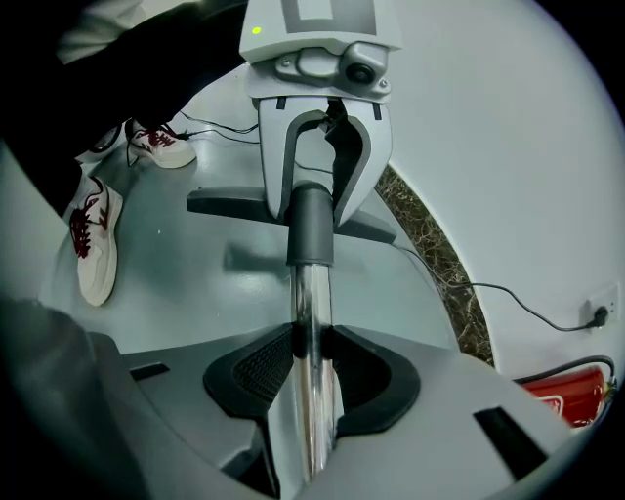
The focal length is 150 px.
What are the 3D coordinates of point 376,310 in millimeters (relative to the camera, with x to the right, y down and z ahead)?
(126, 118, 279)

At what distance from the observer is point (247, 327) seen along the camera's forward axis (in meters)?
0.206

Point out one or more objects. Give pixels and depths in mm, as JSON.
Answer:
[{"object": "vacuum wand", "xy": [313, 313], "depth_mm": 103}]

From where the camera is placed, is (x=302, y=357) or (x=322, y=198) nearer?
(x=302, y=357)

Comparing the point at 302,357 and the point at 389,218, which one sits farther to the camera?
the point at 389,218

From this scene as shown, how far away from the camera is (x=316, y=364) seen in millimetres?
92

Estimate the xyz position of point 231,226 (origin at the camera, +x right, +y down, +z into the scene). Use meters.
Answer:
(-0.167, -0.053, 0.272)

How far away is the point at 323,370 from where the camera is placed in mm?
90

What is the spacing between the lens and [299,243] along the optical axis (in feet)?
0.371

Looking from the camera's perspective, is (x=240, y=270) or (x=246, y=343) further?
(x=240, y=270)

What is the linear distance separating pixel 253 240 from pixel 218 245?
0.222ft

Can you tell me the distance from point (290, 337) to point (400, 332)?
0.290m

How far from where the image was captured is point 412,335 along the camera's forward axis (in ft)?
0.903

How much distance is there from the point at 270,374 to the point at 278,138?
155 mm

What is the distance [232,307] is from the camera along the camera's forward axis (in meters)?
0.213

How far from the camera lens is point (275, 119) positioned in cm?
8.2

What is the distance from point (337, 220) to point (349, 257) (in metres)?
0.195

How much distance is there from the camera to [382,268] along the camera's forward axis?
1.077 ft
